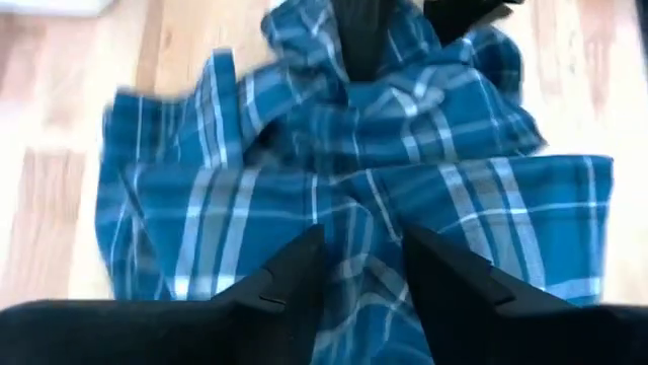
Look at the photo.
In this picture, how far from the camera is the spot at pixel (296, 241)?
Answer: 90 millimetres from the camera.
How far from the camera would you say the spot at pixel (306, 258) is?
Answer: Somewhere near 80 millimetres.
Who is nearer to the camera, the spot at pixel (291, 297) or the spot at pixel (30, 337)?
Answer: The spot at pixel (30, 337) is closer.
